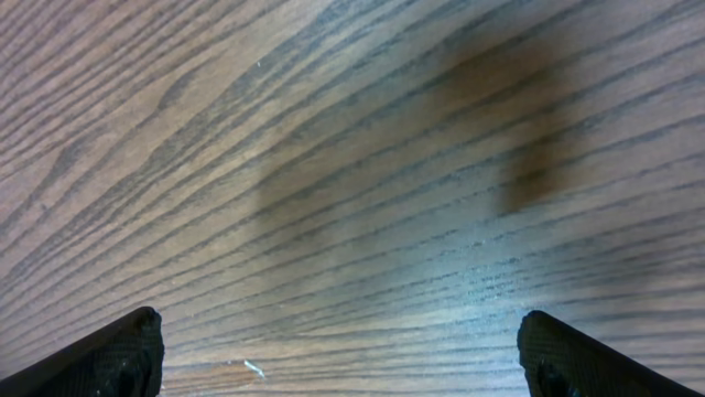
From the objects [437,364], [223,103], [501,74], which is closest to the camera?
[501,74]

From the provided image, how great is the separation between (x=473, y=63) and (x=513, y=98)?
0.02 metres

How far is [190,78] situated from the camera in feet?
0.42

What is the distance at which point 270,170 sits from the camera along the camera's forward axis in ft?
0.44

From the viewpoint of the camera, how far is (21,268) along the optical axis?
0.674 ft

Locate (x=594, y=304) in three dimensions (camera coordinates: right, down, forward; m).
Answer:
(0.084, 0.037, 0.121)

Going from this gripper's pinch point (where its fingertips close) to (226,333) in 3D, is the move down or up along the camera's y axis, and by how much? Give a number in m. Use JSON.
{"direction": "down", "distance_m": 0.034}

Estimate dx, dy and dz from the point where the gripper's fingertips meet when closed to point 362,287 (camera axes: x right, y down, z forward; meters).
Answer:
(0.006, 0.002, 0.050)

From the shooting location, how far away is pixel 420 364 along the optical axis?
153 millimetres

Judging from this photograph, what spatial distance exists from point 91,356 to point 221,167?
83 millimetres

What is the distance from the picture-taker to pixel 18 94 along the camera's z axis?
15.3cm

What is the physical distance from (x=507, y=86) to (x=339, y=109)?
0.168ft

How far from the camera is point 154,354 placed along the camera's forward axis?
90 mm

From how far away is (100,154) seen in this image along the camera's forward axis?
0.15 meters

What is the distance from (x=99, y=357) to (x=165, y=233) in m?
0.10

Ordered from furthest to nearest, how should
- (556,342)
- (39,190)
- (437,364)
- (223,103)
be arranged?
(39,190) > (437,364) > (223,103) > (556,342)

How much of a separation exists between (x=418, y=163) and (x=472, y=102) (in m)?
0.03

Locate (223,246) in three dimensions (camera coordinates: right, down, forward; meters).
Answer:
(-0.055, 0.022, 0.156)

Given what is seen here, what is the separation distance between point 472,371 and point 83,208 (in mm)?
193

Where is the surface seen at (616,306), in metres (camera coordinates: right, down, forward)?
(0.090, 0.037, 0.119)

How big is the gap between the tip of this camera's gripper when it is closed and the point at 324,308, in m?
0.06

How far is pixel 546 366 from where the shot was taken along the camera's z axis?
3.30 inches

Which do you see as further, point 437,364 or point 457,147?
point 437,364

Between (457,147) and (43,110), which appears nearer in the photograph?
(457,147)

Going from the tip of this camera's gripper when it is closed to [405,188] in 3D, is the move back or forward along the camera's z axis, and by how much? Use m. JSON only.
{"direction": "forward", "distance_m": 0.028}

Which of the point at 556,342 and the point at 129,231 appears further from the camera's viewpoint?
the point at 129,231

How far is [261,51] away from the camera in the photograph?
0.12 metres
